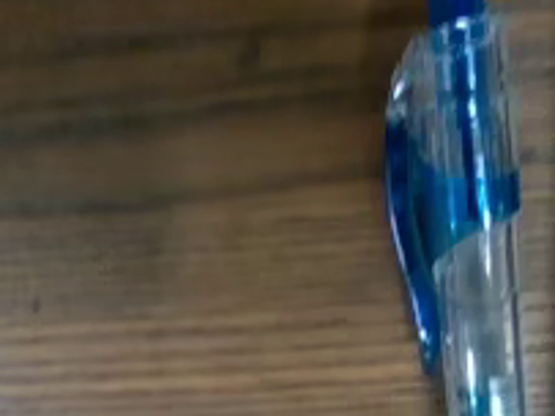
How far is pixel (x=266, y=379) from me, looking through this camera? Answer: 127 mm
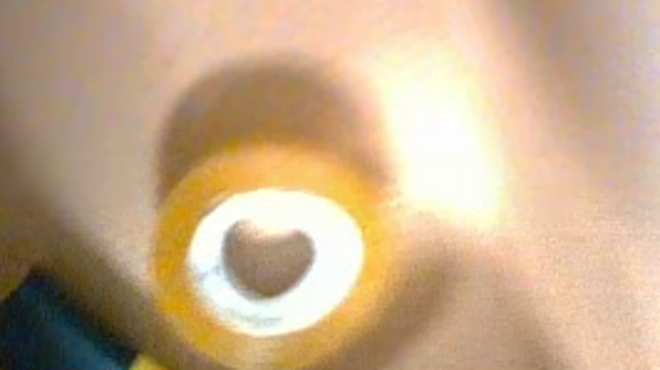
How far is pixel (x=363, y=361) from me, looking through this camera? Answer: 216 mm
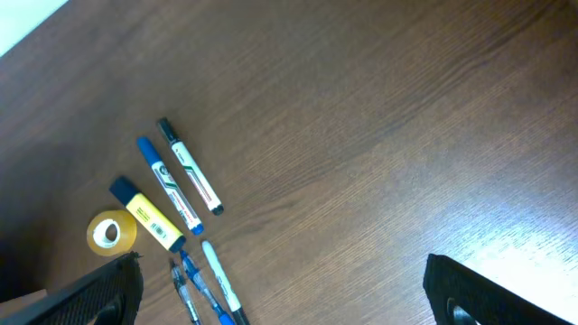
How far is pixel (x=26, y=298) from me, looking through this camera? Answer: 364 mm
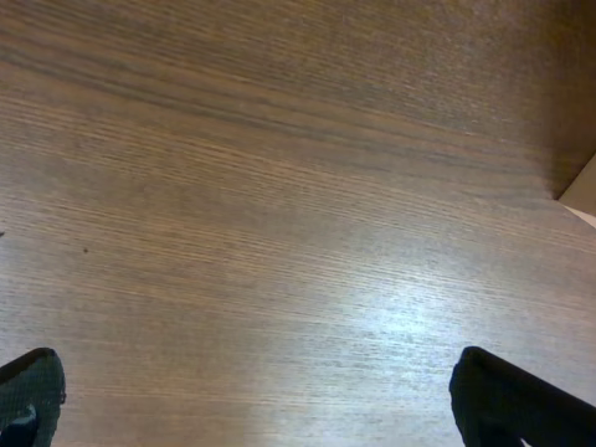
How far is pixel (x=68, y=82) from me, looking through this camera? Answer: 175 mm
